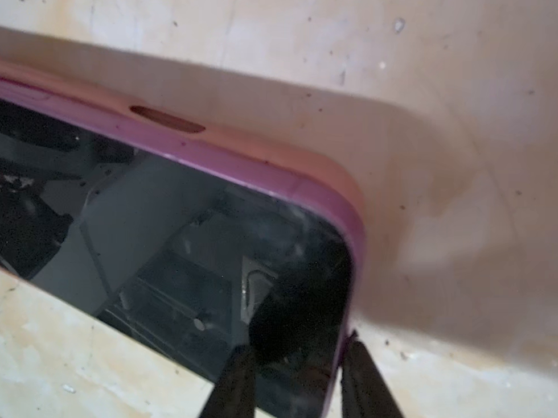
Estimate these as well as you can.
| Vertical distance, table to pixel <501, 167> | 0.000 metres |
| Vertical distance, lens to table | 0.081 metres |
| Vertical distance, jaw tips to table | 0.019 metres |
